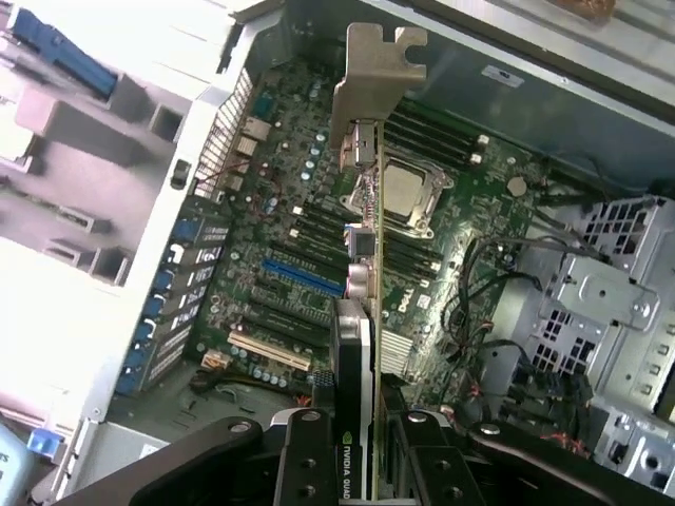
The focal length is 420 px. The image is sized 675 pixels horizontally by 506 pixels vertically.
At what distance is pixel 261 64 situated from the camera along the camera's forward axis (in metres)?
0.343

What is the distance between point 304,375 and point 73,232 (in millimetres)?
281

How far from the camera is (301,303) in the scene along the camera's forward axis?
1.400 ft

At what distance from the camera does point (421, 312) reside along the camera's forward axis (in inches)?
16.97

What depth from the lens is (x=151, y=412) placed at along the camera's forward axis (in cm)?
30.8

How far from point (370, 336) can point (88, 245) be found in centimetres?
39.9

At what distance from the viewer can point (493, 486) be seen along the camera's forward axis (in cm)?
9.4

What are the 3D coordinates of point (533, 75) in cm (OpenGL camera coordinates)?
(13.3, 12.3, -27.7)

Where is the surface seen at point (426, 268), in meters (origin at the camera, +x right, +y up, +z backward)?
(0.092, -0.011, -0.427)

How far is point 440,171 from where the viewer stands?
0.421 meters

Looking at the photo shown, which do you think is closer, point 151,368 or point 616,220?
point 151,368

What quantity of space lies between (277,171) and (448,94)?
6.95 inches

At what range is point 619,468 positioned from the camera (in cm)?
34.6

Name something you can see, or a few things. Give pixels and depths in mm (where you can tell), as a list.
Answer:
- processor socket (404, 195): 417 mm
- gpu (364, 316)

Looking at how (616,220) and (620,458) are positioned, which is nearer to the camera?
(620,458)

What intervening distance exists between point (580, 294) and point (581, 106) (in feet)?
0.511

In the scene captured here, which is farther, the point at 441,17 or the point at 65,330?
the point at 65,330

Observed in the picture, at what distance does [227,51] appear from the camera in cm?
28.1
